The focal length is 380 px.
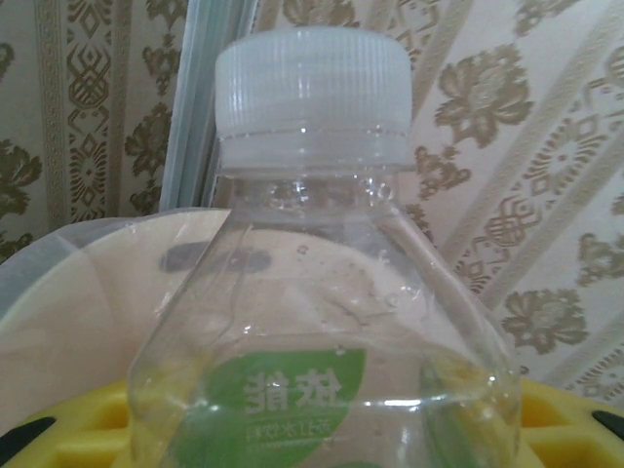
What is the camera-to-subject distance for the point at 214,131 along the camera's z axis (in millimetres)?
372

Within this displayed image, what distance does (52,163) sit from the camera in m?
0.268

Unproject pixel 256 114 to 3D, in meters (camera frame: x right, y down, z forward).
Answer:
(-0.016, -0.032, 0.101)

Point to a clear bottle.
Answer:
[312,292]

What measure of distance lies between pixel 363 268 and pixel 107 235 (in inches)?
6.99

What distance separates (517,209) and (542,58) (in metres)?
0.108

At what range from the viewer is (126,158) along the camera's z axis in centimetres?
32.7

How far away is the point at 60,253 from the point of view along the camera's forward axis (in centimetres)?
19.5

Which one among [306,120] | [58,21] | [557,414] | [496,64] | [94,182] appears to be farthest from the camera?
[94,182]

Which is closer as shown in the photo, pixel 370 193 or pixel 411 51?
pixel 370 193

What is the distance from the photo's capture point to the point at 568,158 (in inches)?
10.60

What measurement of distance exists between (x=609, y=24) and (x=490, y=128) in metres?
0.087

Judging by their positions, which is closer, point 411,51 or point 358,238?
point 358,238

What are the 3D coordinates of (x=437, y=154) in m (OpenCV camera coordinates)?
(0.099, -0.065, 0.307)

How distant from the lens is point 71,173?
0.939 ft

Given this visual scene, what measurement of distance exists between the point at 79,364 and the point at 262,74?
0.720 feet

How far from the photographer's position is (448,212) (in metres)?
0.322

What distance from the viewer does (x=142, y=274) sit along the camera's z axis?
0.844 ft
